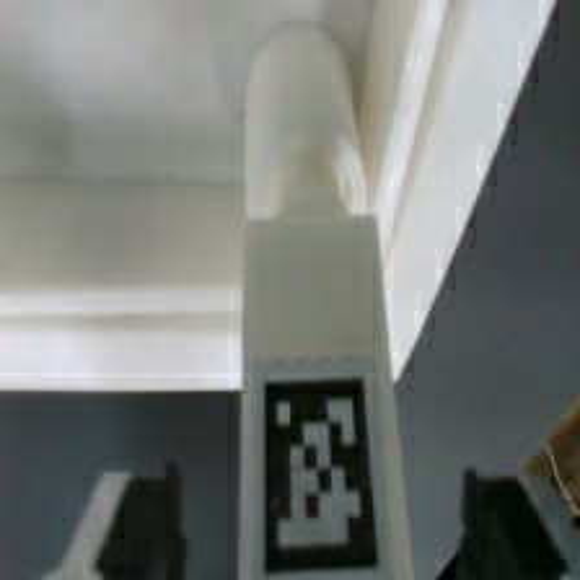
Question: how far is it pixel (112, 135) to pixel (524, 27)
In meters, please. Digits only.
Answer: 0.11

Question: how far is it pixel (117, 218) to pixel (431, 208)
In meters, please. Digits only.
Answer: 0.10

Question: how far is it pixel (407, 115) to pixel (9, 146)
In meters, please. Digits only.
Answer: 0.12

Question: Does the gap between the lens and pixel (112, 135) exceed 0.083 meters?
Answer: Yes.

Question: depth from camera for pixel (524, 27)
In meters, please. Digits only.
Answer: 0.09

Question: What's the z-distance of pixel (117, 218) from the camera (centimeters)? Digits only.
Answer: 13

